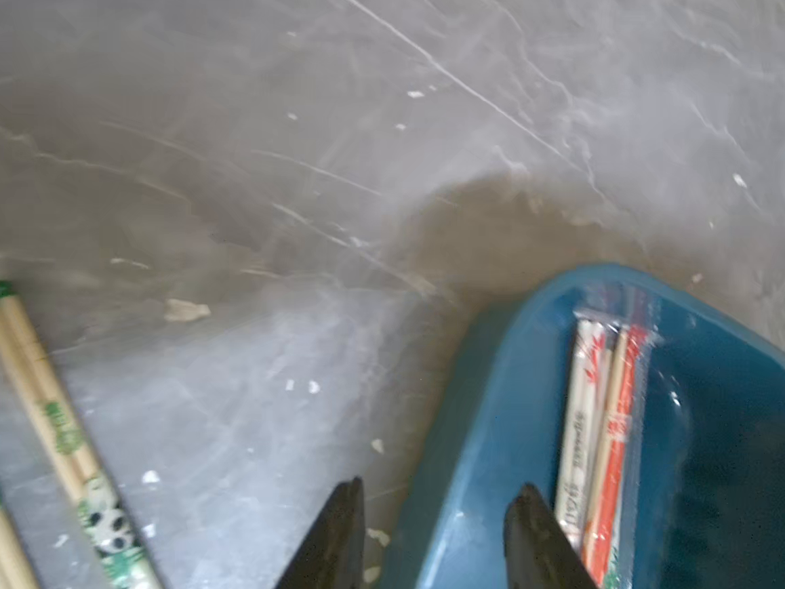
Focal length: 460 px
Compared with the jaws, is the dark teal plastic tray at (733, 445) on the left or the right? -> I'd say right.
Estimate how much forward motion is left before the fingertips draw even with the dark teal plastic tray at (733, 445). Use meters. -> 0.094 meters along the approach axis.
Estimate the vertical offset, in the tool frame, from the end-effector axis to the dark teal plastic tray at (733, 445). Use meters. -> It's 0.088 meters down.
